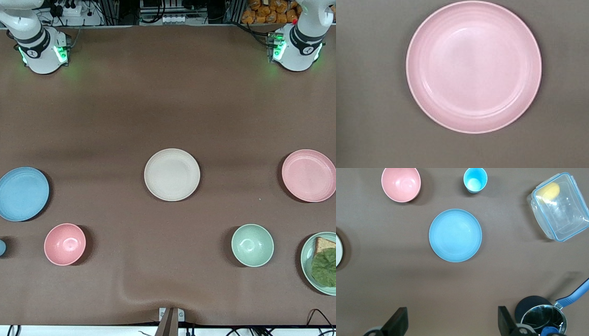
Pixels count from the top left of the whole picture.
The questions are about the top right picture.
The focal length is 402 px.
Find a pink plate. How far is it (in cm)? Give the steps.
Pixel: (472, 66)
Endpoints: (405, 67), (541, 67)
Size in the image = 541 − 405 = 136 px
Actual size ≈ 20.2 cm
Distance = focal length × actual size ÷ size in the image = 402 × 20.2 ÷ 136 = 59.7 cm
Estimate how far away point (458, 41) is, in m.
0.60
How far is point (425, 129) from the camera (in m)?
0.63
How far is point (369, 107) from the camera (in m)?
0.62
